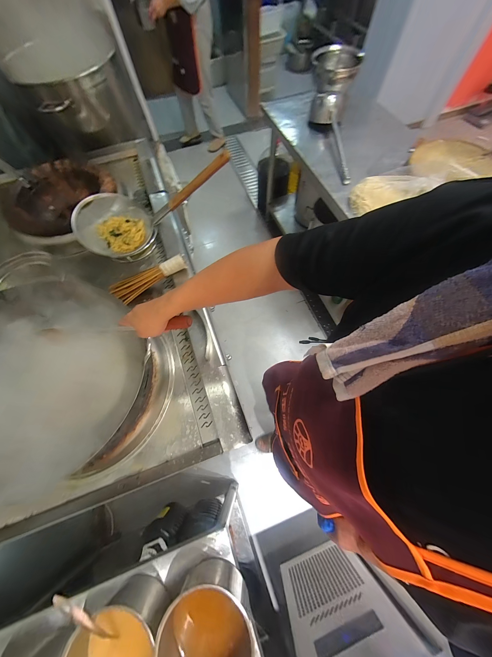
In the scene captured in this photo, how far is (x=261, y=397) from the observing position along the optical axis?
1.414 m

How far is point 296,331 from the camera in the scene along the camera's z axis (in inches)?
61.04

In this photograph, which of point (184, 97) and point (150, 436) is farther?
point (184, 97)

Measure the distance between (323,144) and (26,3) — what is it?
127.2 cm

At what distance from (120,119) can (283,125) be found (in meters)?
0.932

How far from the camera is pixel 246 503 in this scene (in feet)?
3.887

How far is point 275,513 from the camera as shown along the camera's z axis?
1176 millimetres

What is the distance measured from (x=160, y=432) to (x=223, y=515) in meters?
0.559

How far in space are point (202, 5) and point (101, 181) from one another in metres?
1.607

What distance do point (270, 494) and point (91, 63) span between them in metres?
2.309

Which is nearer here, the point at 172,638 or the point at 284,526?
the point at 172,638

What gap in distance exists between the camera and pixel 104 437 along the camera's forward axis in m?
0.465

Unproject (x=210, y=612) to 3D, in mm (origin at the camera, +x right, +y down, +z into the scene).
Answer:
(-79, 634, 494)

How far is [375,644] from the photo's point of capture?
554mm

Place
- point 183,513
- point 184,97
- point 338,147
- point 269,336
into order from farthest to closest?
1. point 184,97
2. point 269,336
3. point 338,147
4. point 183,513

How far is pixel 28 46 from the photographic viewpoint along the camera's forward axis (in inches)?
37.58

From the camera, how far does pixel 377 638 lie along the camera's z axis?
56.6 cm

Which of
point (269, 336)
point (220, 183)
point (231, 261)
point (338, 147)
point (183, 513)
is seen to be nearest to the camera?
point (231, 261)

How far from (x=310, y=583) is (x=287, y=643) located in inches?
15.73

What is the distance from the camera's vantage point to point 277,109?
1209mm

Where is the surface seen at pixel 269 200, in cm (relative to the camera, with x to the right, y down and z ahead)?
(19.1, -103.0, 178.0)

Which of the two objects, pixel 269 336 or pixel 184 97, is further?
pixel 184 97

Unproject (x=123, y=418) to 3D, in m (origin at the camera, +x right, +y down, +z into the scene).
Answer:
(-0.280, 0.206, 0.506)
